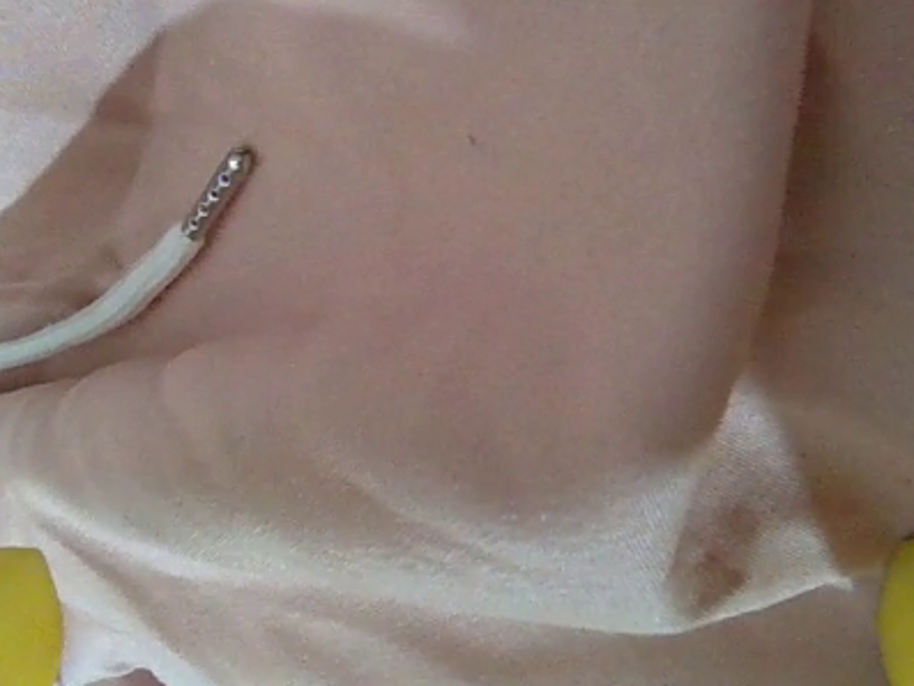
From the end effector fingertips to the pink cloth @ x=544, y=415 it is 2.1 centimetres.
